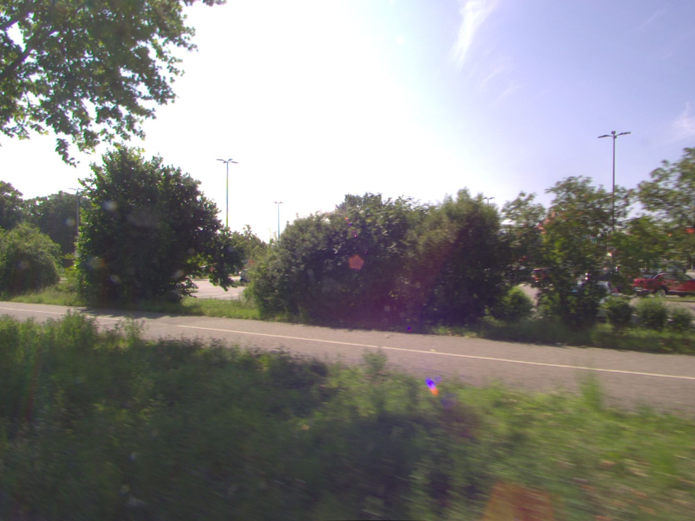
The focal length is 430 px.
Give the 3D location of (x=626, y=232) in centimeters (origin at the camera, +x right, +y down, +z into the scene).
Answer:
(679, -64, 999)

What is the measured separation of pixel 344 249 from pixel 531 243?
190 inches

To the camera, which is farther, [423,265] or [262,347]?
[423,265]

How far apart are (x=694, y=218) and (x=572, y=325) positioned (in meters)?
3.10

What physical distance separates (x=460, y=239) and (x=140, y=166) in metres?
14.6

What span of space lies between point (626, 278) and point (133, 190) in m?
17.9

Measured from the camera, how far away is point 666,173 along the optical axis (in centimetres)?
844

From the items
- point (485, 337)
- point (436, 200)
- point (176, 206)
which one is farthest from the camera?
point (176, 206)

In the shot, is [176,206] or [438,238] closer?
[438,238]

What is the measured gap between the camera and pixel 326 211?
43.0 ft

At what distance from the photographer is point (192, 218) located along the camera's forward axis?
730 inches

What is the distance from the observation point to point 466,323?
34.7 feet

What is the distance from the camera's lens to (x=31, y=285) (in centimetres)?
2638

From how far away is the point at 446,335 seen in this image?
30.4 feet

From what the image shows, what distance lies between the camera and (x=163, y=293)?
64.0ft

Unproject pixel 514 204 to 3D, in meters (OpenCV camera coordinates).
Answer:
(3.93, -1.27, 9.83)

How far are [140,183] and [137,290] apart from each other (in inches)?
170

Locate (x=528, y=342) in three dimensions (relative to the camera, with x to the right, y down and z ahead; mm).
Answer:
(3606, 1571, 8255)

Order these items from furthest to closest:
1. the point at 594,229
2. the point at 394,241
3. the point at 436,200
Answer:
the point at 394,241
the point at 436,200
the point at 594,229

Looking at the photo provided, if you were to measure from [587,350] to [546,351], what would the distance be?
0.76m

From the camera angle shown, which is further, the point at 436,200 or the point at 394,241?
the point at 394,241

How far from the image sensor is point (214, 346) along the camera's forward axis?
7.53m

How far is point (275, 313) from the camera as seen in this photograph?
12.8 m
